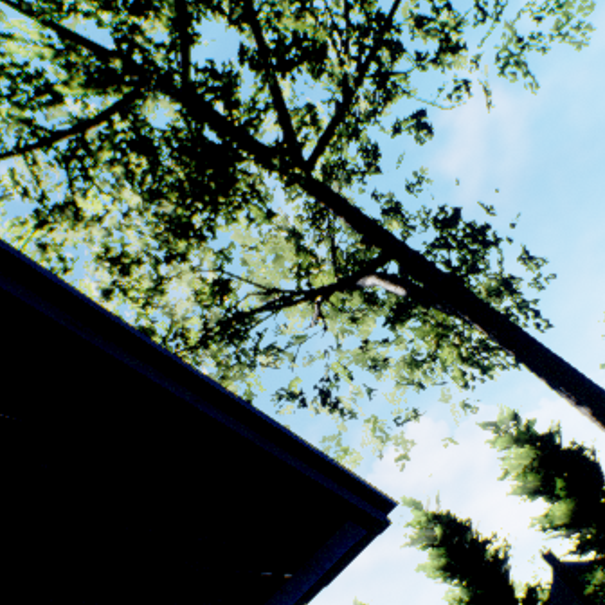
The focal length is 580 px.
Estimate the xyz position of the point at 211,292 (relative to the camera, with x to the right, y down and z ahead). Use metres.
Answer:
(-2.34, -0.13, 15.69)

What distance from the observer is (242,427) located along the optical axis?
9.40 ft

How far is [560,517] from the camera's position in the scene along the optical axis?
1877 cm

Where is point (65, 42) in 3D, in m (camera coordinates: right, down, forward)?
(-4.75, -5.15, 13.10)

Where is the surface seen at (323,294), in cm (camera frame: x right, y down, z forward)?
(49, -8, 1256)

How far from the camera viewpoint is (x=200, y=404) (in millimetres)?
2720

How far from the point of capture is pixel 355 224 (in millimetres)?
12023

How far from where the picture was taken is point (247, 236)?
1901 cm

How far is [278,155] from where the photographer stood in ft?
39.5

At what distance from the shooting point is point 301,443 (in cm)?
306

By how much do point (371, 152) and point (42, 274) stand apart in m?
15.0

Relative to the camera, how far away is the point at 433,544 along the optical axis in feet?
72.2

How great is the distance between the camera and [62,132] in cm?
1344
